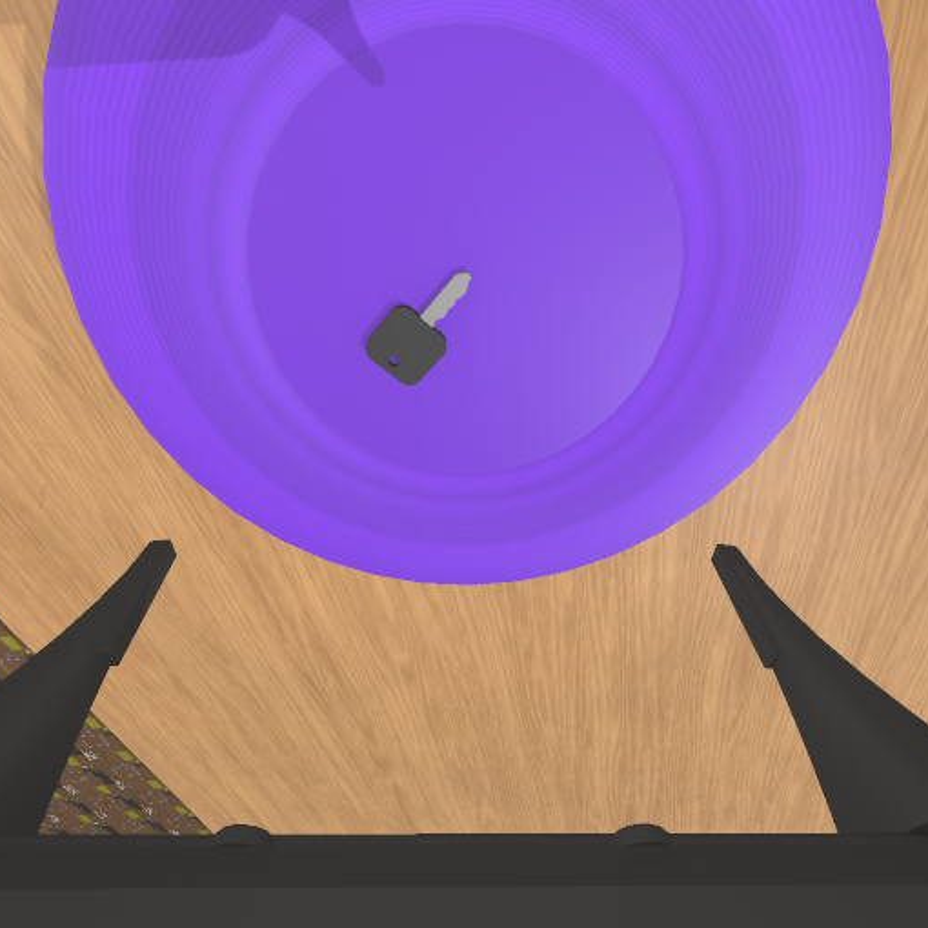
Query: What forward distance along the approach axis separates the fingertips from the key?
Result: 11.8 cm
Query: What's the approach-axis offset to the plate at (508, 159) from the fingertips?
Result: 12.2 cm
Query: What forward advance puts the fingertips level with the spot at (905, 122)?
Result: 12.5 cm
